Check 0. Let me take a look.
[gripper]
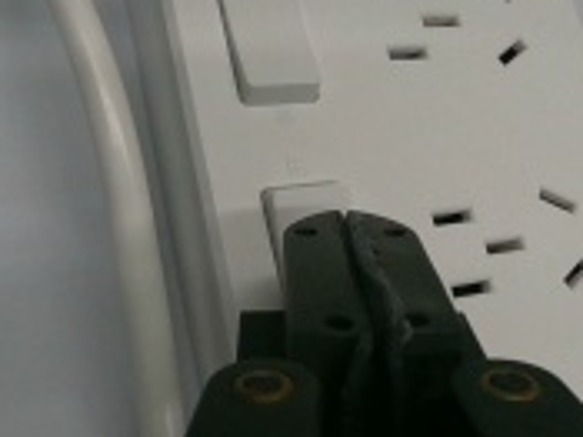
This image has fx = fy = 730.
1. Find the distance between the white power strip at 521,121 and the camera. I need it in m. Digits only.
0.135
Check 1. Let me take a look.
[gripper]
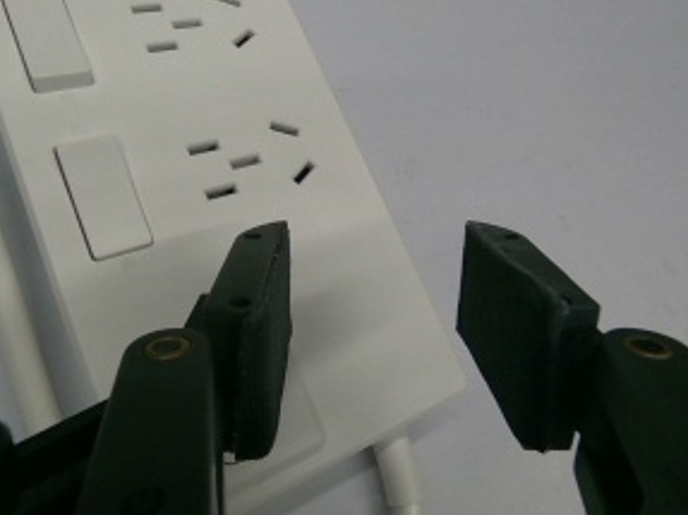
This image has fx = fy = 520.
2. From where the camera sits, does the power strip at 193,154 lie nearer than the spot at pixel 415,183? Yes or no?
Yes.
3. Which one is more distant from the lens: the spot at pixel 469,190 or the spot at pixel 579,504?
spot at pixel 469,190
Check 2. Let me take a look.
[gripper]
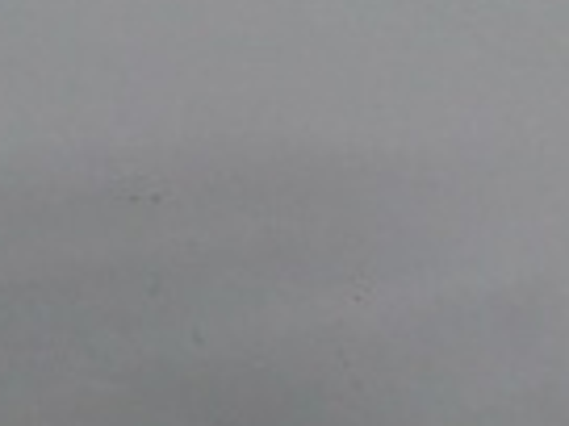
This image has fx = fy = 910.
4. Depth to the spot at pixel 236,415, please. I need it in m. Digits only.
0.124
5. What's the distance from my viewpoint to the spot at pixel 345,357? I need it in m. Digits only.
0.134
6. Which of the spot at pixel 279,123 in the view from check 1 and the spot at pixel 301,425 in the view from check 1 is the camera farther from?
spot at pixel 279,123 in the view from check 1
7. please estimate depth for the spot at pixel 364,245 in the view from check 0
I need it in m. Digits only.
0.092
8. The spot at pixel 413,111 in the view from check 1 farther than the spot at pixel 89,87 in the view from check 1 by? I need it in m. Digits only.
0.064
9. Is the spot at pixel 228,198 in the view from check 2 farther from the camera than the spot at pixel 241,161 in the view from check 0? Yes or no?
Yes.
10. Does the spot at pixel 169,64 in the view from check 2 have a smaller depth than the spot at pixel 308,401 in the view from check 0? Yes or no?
No.
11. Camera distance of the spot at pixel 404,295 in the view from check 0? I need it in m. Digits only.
0.081
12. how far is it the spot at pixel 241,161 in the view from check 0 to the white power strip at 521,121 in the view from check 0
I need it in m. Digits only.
0.055
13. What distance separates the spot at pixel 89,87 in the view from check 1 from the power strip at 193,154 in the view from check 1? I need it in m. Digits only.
0.029
